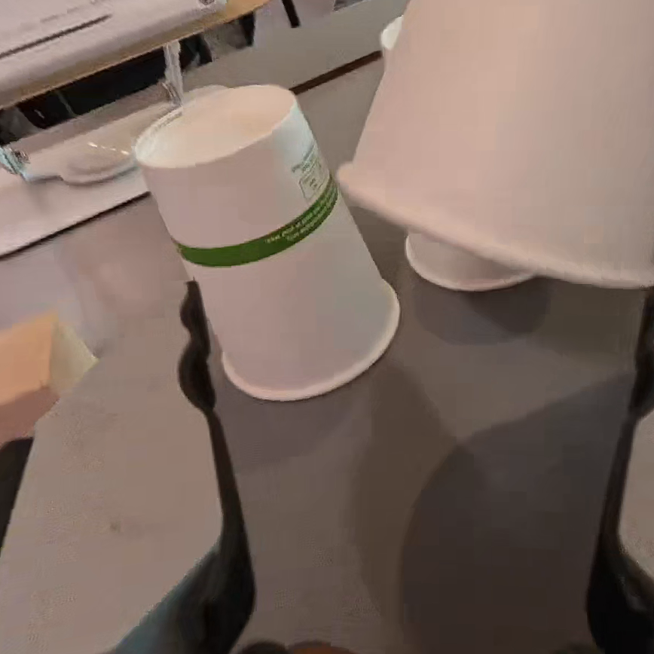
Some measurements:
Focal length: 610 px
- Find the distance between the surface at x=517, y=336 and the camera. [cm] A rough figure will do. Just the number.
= 26
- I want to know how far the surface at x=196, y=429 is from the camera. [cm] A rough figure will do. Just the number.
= 9
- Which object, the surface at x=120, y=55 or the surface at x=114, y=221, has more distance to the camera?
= surface at x=114, y=221
